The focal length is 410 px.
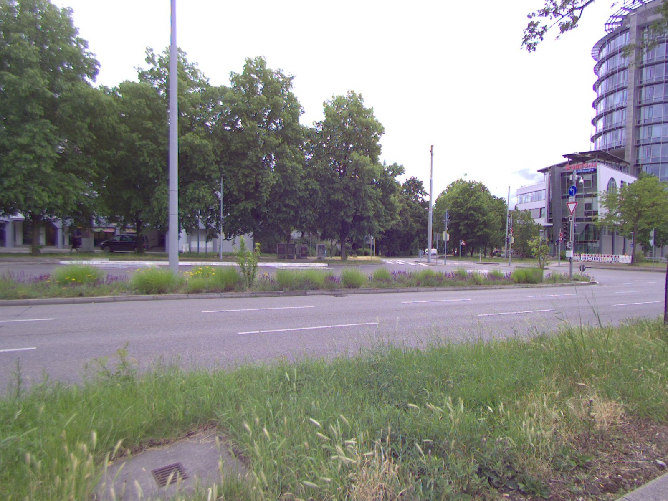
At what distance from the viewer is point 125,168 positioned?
29736mm

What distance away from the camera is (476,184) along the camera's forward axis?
62.0 m

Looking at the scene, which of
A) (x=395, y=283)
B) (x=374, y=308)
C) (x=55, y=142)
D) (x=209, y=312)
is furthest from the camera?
(x=55, y=142)

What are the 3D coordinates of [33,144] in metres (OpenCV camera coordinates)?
(-16.96, -5.75, 23.73)

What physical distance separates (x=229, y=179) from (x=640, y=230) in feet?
191

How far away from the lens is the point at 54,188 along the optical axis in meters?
25.2

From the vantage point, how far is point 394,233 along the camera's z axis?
75.4m

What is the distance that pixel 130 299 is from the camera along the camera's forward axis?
11.8 metres

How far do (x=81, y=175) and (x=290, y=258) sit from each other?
52.4 ft

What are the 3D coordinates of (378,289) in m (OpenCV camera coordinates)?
(1.71, 1.47, 15.90)

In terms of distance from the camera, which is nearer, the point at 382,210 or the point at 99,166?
the point at 99,166

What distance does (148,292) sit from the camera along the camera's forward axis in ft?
40.9

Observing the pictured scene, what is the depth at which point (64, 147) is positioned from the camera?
2587 centimetres

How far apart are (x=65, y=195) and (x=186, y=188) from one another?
721 cm

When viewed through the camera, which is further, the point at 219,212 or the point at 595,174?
the point at 595,174

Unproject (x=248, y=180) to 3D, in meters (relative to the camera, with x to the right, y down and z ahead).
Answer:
(-6.94, -5.50, 33.65)

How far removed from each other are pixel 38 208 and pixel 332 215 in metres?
21.1

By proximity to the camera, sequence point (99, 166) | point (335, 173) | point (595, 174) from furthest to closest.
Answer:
point (595, 174)
point (335, 173)
point (99, 166)

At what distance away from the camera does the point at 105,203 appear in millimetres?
29274

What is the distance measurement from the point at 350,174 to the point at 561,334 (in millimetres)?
31303

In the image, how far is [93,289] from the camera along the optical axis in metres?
12.0

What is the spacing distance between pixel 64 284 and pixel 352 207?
23.9 m

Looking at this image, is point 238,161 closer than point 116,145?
No
